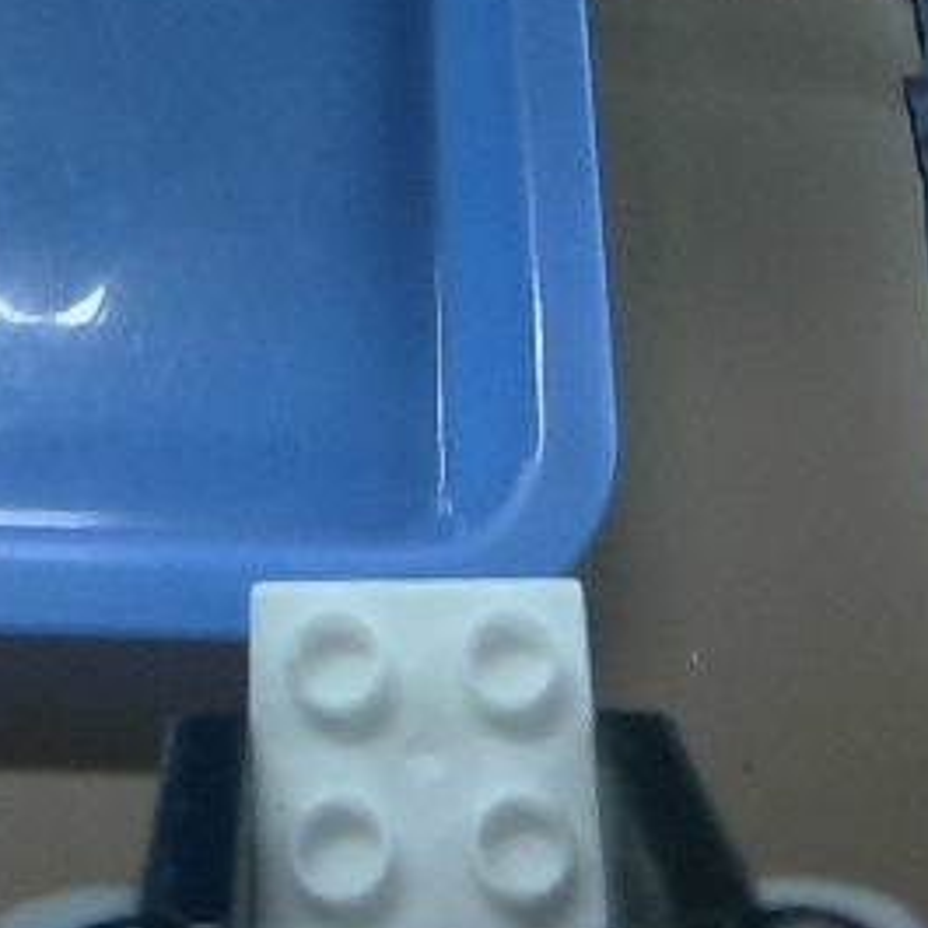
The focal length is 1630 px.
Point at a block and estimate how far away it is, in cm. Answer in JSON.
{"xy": [421, 719], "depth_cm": 14.7}
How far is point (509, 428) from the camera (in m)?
0.271
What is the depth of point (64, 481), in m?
0.280
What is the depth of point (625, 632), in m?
0.273
